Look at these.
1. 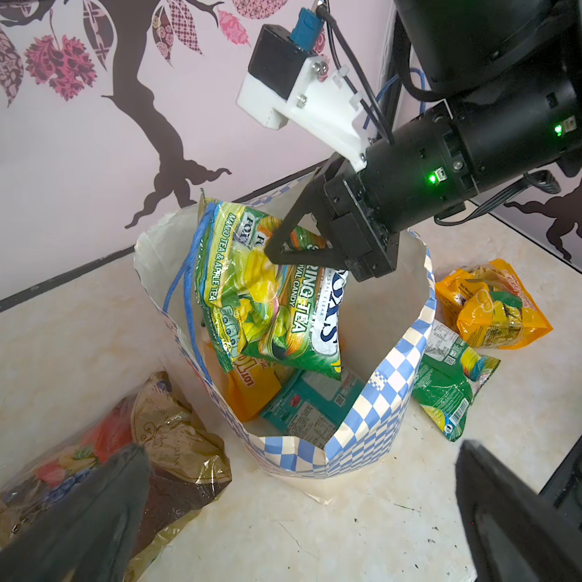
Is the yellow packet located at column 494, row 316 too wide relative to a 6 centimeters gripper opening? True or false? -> True
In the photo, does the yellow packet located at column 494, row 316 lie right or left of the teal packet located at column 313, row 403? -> right
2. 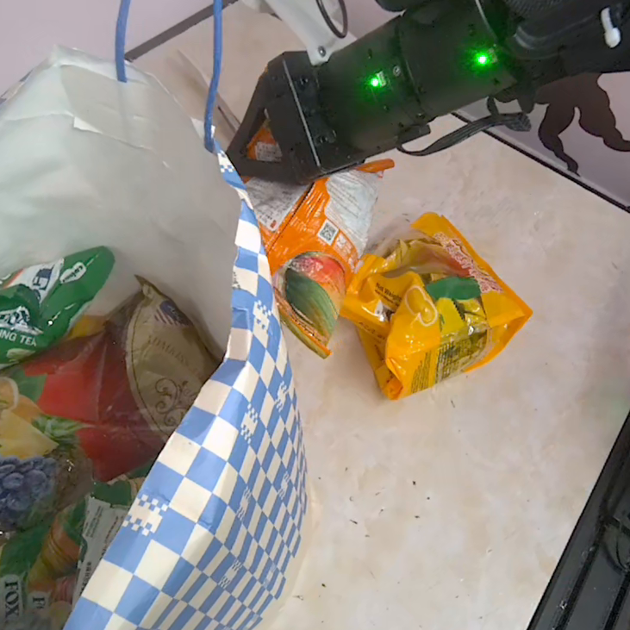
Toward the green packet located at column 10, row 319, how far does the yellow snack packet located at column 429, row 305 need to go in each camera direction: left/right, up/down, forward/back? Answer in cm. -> left by 28.1, down by 1.1, back by 10.9
